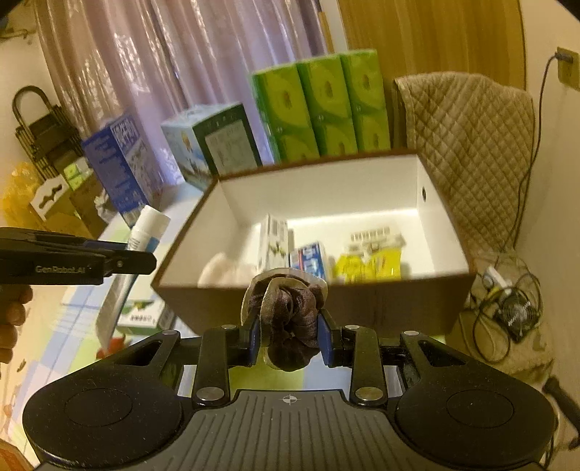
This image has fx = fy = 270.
Input: Which is more close to camera, the scrunchie located at (290, 319) or the spot at (370, 231)?
Output: The scrunchie located at (290, 319)
Input: Which is more close to camera, the spot at (346, 145) or the spot at (427, 333)?
Output: The spot at (427, 333)
Input: Which is more close to camera, the spot at (136, 289) or the spot at (184, 104)?
Output: The spot at (136, 289)
Input: Camera distance of the spot at (501, 353), in inches?
Output: 18.4 inches
Input: From the scrunchie located at (290, 319), how far is the spot at (388, 32), in inches?
Output: 24.8 inches
Input: Give me the range from the camera to the spot at (388, 32). (in inches)
Output: 16.6 inches
